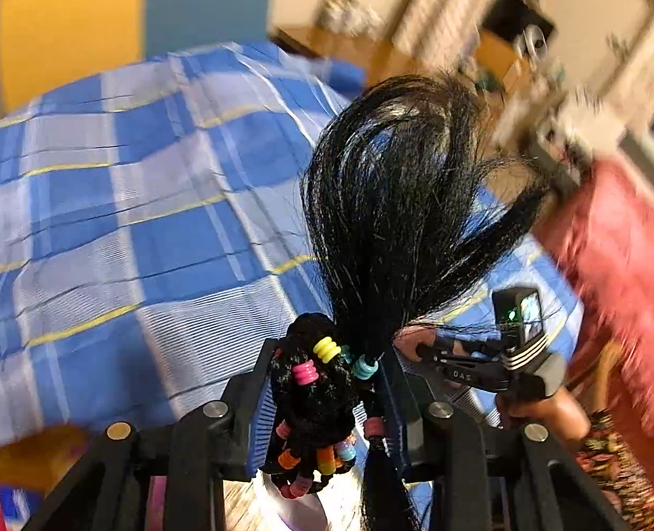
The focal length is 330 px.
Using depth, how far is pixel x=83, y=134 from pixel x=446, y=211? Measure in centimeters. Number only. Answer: 66.6
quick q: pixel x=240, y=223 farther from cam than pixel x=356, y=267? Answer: yes
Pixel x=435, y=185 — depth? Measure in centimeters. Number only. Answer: 8.3
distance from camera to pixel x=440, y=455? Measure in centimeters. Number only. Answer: 6.2
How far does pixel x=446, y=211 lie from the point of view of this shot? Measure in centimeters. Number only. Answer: 8.5
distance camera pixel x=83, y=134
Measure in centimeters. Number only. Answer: 45.9
